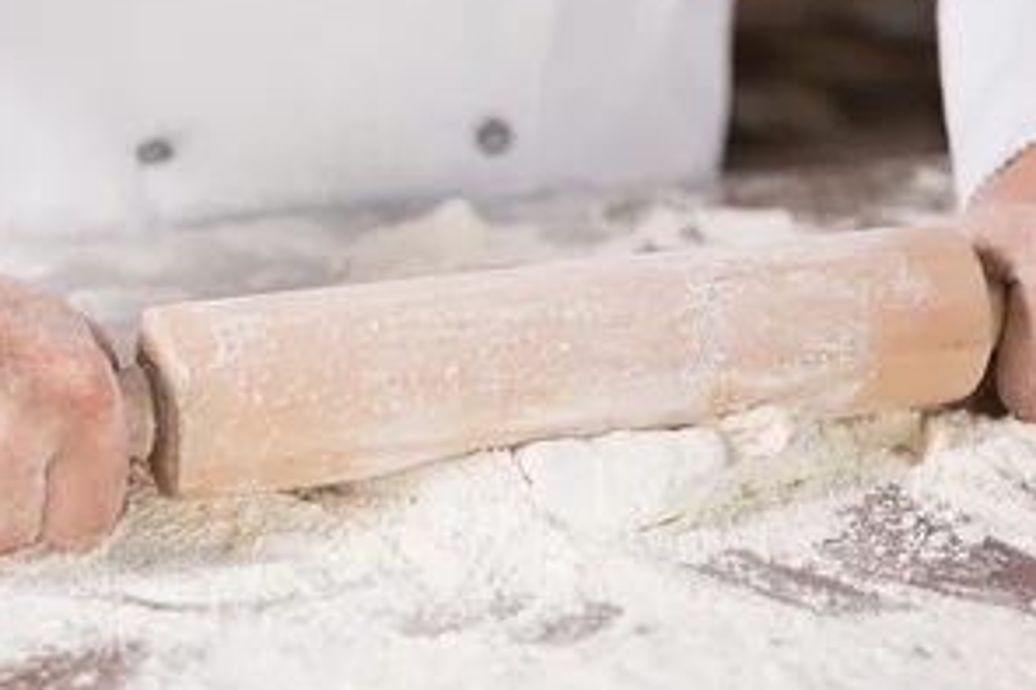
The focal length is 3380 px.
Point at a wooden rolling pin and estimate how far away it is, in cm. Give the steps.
Location: (551, 355)
Edges: (131, 404), (992, 306)
Size in the image = sqrt((992 - 131)^2 + (404 - 306)^2) = 867 px
Real size ≈ 27.5 cm
Depth = focal length * real size / size in the image = 3380 * 27.5 / 867 = 107.2 cm
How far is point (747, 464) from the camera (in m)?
1.09
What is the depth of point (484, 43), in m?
1.37
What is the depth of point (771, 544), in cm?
105.0
